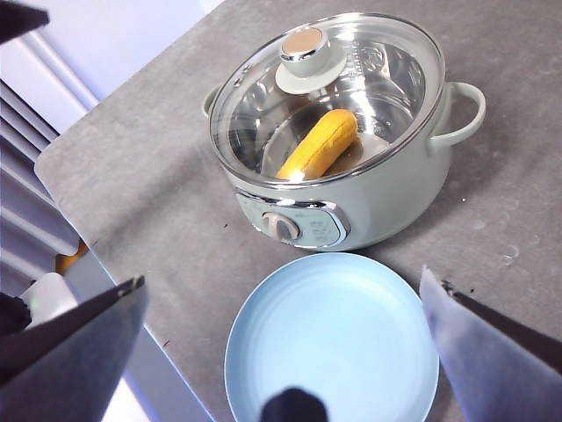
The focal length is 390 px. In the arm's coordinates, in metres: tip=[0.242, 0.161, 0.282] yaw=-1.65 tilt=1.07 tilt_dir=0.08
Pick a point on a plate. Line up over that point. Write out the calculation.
Plate: pixel (334, 334)
Where the gripper would land: below the picture
Gap right in the picture ≈ -0.025 m
Gap up in the picture ≈ 0.087 m
Picture right, in the arm's axes = (cos(yaw), sin(yaw)) = (cos(-1.65), sin(-1.65)) = (-0.079, -0.997)
Picture up, in the arm's axes = (-sin(yaw), cos(yaw)) = (0.997, -0.079)
Move = gap right * picture right + gap up * picture up = -0.025 * (-0.079, -0.997) + 0.087 * (0.997, -0.079) = (0.089, 0.018) m
Goal = tip + move = (0.242, 0.161) + (0.089, 0.018) = (0.331, 0.179) m
Length of the move = sqrt(0.089^2 + 0.018^2) = 0.091 m
Lined up to begin with (within 0.02 m)? 0.091 >= 0.02, so no
